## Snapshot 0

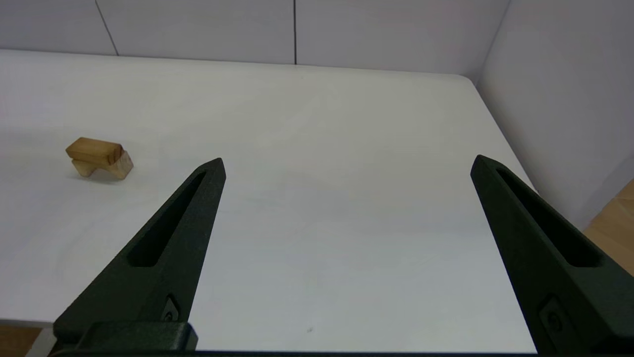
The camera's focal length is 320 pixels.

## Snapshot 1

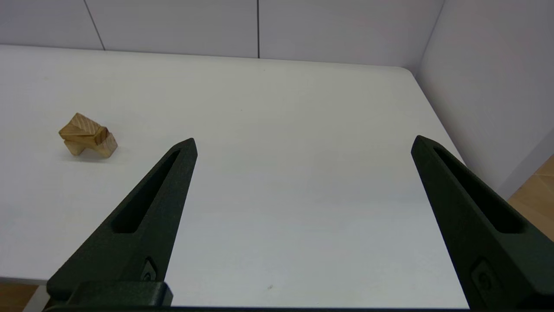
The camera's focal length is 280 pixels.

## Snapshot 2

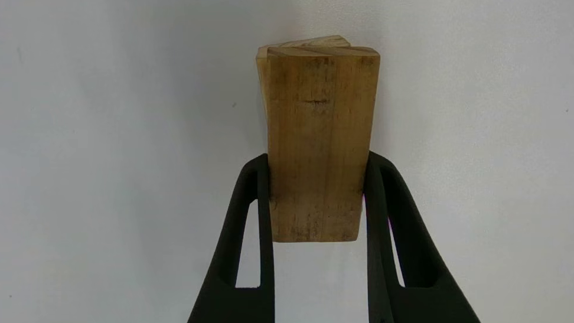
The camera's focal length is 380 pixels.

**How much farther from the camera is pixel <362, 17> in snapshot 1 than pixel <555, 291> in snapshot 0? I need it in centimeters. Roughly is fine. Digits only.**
53

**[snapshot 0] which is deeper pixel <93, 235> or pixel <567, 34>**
pixel <567, 34>

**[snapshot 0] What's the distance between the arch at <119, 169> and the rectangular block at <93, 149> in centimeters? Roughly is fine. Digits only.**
4

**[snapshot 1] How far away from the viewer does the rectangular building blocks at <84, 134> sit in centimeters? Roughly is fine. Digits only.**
41

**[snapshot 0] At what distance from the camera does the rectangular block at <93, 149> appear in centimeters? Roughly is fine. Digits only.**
41

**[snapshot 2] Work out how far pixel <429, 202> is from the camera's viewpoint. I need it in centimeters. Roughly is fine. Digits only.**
22

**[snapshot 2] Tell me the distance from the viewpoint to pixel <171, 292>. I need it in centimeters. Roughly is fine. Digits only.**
22

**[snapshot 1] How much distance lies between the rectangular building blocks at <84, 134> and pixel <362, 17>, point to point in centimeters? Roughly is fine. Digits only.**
58

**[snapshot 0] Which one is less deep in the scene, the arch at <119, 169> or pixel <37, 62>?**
arch at <119, 169>

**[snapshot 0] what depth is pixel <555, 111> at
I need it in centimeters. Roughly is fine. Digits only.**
45

